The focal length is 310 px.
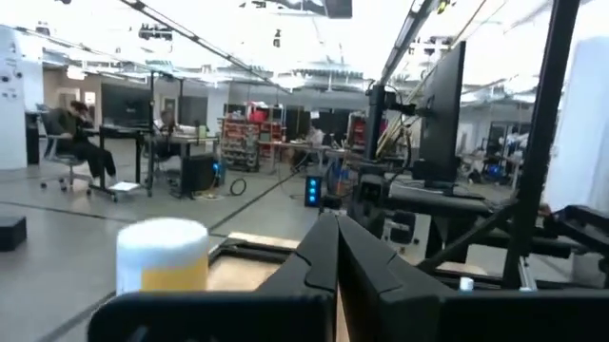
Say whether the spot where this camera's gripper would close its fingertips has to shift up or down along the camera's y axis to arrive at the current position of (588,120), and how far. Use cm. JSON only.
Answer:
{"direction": "up", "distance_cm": 48.8}

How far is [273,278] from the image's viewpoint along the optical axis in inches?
2.53

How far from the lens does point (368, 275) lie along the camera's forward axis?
0.067 meters

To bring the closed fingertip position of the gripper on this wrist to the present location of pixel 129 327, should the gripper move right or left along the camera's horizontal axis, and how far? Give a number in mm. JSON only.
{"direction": "left", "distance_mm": 31}

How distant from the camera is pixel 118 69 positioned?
4.062 metres

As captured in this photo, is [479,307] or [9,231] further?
[9,231]

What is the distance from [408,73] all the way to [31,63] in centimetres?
442.4

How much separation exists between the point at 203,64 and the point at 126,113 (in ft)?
5.699

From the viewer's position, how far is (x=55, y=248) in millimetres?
2065

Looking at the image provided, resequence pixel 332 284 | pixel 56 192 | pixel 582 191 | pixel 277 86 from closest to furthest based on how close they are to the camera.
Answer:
pixel 332 284 < pixel 582 191 < pixel 56 192 < pixel 277 86

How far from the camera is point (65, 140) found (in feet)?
9.242

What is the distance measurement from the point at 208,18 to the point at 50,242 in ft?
10.084

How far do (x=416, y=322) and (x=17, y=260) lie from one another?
2.646m

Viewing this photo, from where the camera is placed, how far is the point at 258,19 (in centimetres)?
408.2

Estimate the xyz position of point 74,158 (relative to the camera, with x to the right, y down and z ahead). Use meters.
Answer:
(-2.195, -0.150, 2.878)

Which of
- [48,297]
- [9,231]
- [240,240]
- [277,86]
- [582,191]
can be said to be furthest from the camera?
[277,86]

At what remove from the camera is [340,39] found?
4144 millimetres

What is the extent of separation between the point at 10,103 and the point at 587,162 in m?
5.609

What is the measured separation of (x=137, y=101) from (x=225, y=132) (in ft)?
5.245

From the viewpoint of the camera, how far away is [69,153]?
2.867 meters

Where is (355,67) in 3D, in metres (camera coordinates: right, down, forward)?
(0.668, -1.473, 4.262)

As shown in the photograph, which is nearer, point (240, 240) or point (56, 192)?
point (240, 240)

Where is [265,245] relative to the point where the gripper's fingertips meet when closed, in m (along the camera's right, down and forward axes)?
(-0.109, 0.152, 0.628)

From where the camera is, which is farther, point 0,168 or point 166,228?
point 0,168

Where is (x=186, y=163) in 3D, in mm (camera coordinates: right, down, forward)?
(-1339, -114, 3427)

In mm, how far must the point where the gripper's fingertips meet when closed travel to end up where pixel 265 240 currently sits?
682

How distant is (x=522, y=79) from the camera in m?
3.515
